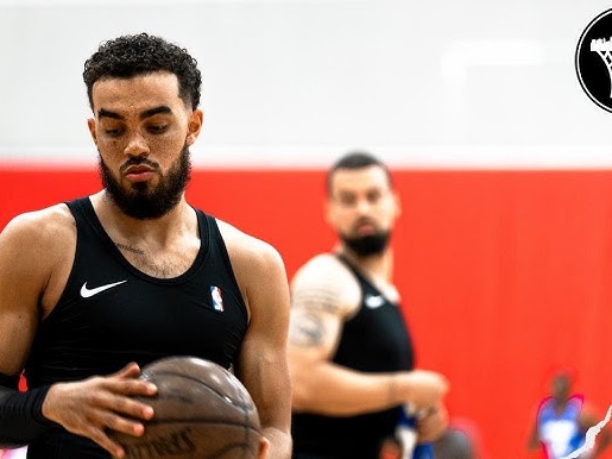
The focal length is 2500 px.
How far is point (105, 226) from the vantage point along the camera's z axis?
15.6 feet

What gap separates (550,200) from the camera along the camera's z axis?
43.0 ft

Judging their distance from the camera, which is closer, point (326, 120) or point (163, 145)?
point (163, 145)

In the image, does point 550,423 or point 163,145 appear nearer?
point 163,145

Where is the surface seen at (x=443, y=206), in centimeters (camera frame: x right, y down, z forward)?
(74, -12, 1348)

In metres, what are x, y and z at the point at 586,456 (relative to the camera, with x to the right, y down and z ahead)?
(1.33, 1.07, 11.85)

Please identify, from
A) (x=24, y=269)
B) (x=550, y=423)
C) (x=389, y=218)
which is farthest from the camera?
(x=550, y=423)

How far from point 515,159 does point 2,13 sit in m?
3.15

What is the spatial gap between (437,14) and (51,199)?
93.6 inches

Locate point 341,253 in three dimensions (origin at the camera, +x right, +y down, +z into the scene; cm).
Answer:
(13, 9, 943)

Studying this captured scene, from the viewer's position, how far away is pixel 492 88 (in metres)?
13.7

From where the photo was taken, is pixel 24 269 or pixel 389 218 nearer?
pixel 24 269

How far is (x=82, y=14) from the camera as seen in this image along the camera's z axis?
46.0 feet

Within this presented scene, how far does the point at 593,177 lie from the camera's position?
1288 cm

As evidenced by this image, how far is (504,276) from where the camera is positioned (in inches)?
518

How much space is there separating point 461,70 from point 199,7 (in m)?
1.54

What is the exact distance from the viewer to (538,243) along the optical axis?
13095 mm

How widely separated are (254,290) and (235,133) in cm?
934

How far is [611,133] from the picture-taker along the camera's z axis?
496 inches

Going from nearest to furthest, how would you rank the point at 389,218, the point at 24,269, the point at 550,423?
1. the point at 24,269
2. the point at 389,218
3. the point at 550,423

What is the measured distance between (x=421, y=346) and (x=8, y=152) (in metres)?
3.17

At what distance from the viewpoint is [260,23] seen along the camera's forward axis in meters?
14.1

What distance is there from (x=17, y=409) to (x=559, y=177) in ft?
29.5
